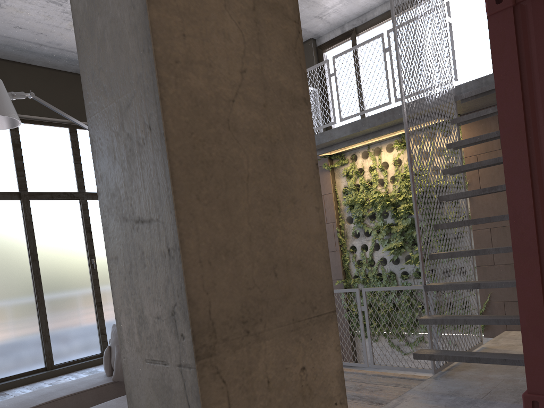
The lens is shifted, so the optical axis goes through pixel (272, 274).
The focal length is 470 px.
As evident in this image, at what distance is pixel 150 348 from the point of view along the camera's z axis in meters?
1.14

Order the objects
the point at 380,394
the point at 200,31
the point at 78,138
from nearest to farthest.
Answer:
the point at 200,31 → the point at 380,394 → the point at 78,138

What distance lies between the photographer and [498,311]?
6.34 meters

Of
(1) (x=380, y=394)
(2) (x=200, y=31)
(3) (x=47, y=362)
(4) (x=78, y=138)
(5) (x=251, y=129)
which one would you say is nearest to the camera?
(2) (x=200, y=31)

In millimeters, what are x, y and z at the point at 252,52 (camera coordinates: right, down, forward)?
(-50, -570, 1200)

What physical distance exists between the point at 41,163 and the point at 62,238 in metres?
1.29

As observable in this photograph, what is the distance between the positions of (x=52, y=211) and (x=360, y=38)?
586cm

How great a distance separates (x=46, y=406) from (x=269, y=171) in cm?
399

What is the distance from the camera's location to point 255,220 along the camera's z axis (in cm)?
117

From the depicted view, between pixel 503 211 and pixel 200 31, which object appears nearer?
pixel 200 31

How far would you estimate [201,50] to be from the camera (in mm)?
1078

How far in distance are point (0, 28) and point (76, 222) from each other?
10.1ft

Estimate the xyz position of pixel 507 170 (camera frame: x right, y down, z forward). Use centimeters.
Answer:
(164, -73, 325)

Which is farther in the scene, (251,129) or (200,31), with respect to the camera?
(251,129)

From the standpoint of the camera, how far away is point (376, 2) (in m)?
7.10

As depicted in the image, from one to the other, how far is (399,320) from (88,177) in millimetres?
6000

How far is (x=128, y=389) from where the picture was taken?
4.05 ft

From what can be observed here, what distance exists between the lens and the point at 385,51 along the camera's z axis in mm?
6147

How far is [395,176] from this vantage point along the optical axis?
7338 millimetres

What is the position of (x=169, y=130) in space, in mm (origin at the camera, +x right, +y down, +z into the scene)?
(-221, -309, 1000)

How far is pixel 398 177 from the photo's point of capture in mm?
7293

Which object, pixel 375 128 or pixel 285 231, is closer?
pixel 285 231

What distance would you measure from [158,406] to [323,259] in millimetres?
603
